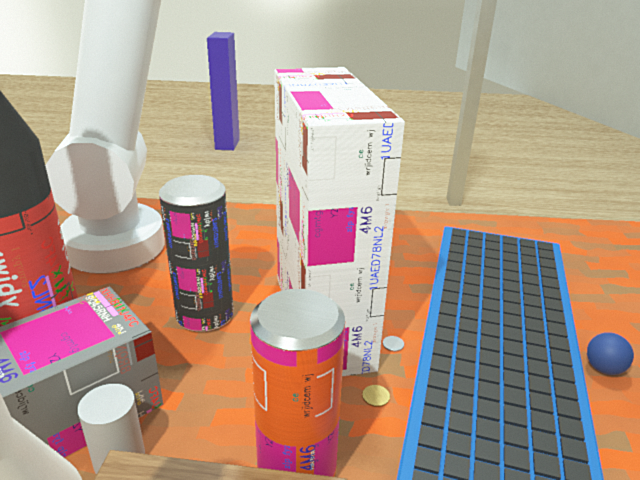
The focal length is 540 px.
The difference in camera distance, the spot at pixel (459, 286) minus the box located at (337, 198), is 17.2 centimetres.
From where the picture was taken, the coin located at (376, 396) is about 42.5 centimetres away.
From the viewpoint of this photo, the spot at pixel (210, 266) is 45.4 centimetres away.
For the spot at pixel (418, 193) versus the spot at pixel (569, 311), the deeper object is the spot at pixel (418, 193).
The depth of the keyboard located at (499, 369) is 43.4 centimetres.
